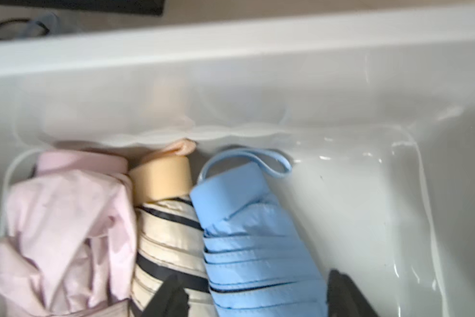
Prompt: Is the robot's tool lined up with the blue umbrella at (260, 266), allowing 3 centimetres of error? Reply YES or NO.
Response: NO

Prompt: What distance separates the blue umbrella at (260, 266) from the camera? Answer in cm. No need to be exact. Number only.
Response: 18

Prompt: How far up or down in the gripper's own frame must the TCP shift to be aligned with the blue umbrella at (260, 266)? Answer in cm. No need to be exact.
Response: down: 6

